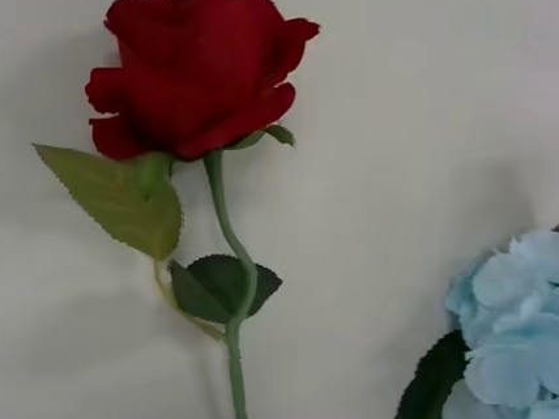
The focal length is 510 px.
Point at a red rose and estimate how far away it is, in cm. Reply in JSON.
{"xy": [192, 71], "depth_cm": 16.5}
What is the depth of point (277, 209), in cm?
26.1
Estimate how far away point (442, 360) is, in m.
0.309
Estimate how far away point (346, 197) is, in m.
0.285
